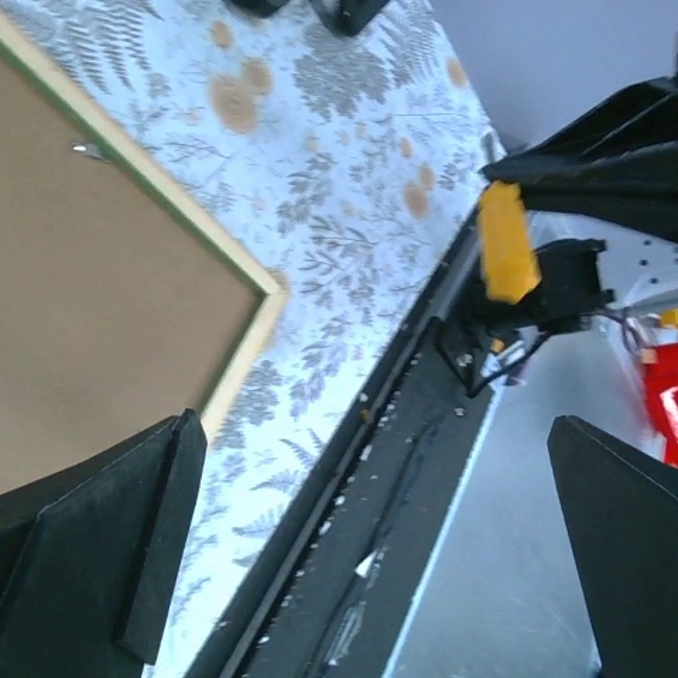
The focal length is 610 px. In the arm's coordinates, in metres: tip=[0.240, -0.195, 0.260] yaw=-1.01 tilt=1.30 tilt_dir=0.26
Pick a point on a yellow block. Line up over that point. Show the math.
Yellow block: at (507, 254)
Going straight down, the gripper lands at: (26, 474)
Error right in the picture ≈ 0.055 m
Error up in the picture ≈ 0.062 m
Picture right, in the arm's axes = (cos(yaw), sin(yaw)) = (cos(-1.01), sin(-1.01)) = (0.532, -0.847)
Picture up, in the arm's axes = (-sin(yaw), cos(yaw)) = (0.847, 0.532)
Move = error right × picture right + error up × picture up = 0.055 × (0.532, -0.847) + 0.062 × (0.847, 0.532) = (0.082, -0.014) m
New position = tip + move = (0.240, -0.195) + (0.082, -0.014) = (0.322, -0.209) m
Distance to move = √(0.082² + (-0.014)²) = 0.083 m
Lined up before moving (within 0.02 m)? 0.083 ≥ 0.02, so no
